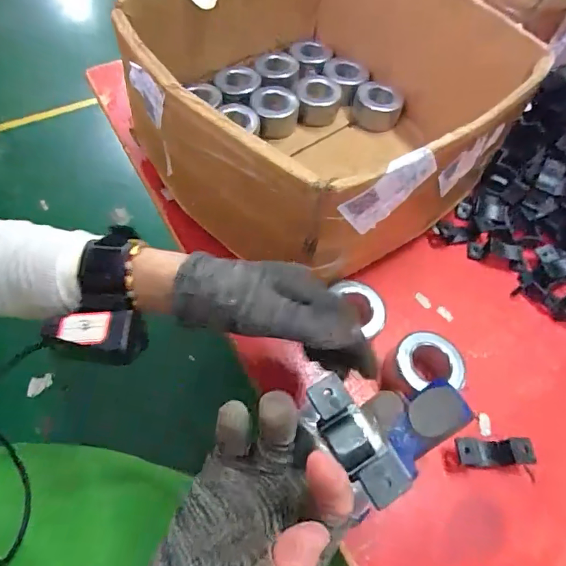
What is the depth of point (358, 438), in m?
0.22
